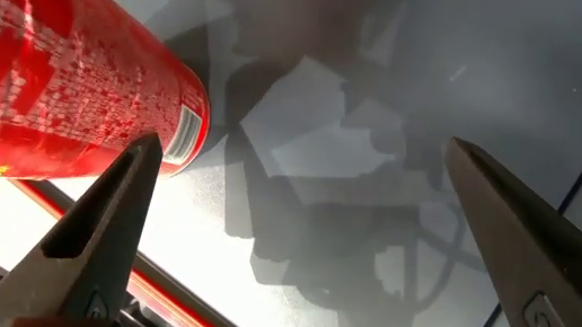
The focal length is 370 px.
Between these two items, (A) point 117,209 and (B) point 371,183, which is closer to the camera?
(A) point 117,209

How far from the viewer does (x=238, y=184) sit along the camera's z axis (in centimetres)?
20.3

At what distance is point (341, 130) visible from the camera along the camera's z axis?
21.0 centimetres

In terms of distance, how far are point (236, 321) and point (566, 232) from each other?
155 mm

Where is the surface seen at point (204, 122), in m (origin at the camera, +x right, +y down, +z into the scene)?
(-0.046, -0.022, 0.195)

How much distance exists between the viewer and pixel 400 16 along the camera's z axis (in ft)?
0.733

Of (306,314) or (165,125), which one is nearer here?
(165,125)

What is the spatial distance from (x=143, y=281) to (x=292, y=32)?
0.535 feet

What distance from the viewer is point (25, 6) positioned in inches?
2.86

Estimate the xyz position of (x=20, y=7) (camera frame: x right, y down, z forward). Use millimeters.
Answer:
(-55, -32, 72)

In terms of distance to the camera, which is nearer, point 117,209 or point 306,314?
point 117,209

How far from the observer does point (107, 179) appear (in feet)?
0.313

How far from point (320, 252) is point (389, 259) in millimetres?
37

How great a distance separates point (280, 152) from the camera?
0.679 feet

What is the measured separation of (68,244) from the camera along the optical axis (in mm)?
79

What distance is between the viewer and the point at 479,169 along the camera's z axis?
0.105 metres

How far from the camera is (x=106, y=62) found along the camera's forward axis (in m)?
0.101

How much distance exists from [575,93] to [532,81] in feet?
0.083

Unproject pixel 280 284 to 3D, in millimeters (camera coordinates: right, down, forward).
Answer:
(-6, 64, 195)

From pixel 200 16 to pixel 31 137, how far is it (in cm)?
15.4

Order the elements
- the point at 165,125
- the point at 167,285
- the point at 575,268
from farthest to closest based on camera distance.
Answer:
the point at 167,285 > the point at 165,125 > the point at 575,268

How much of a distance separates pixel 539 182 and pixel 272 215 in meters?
0.150

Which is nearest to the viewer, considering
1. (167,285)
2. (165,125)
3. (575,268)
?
(575,268)
